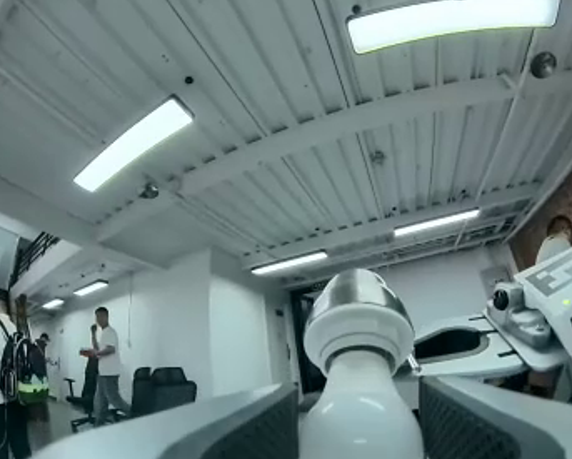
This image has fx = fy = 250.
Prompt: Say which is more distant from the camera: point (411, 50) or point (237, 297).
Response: point (237, 297)

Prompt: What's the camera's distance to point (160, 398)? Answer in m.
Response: 2.23 metres

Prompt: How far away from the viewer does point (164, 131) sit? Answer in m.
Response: 1.58 metres

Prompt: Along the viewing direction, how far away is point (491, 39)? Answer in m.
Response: 1.24 metres

